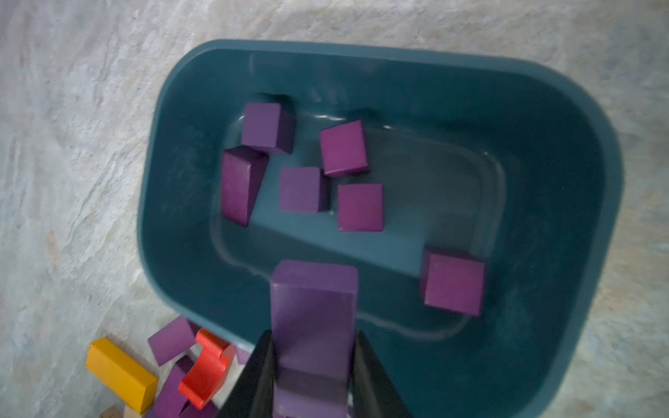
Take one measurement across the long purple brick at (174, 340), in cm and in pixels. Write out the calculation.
Physical size ~ 2.8 cm
Edge pixels: (164, 326), (183, 352)
Apparent size = sqrt((183 - 164)**2 + (352 - 326)**2) = 32 px
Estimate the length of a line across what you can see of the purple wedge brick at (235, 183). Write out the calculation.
Physical size ~ 3.0 cm
Edge pixels: (221, 179), (258, 191)
Apparent size = sqrt((258 - 221)**2 + (191 - 179)**2) = 39 px
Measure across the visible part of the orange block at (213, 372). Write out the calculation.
Physical size ~ 2.9 cm
Edge pixels: (193, 366), (225, 377)
Apparent size = sqrt((225 - 193)**2 + (377 - 366)**2) = 34 px
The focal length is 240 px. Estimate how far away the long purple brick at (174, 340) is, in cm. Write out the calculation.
Depth = focal length * physical size / apparent size = 240 * 2.8 / 32 = 21.0 cm
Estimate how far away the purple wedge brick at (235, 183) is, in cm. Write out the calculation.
Depth = focal length * physical size / apparent size = 240 * 3.0 / 39 = 18.5 cm
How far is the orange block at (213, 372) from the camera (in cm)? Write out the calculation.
Depth = focal length * physical size / apparent size = 240 * 2.9 / 34 = 20.5 cm
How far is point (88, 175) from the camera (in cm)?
25.1
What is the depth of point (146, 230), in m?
0.154
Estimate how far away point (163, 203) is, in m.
0.160
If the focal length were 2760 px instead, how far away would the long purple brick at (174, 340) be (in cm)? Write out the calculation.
Depth = focal length * physical size / apparent size = 2760 * 2.8 / 32 = 241.5 cm
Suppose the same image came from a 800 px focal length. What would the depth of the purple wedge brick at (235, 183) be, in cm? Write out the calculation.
Depth = focal length * physical size / apparent size = 800 * 3.0 / 39 = 61.5 cm
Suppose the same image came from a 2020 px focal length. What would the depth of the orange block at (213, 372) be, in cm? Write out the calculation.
Depth = focal length * physical size / apparent size = 2020 * 2.9 / 34 = 172.3 cm
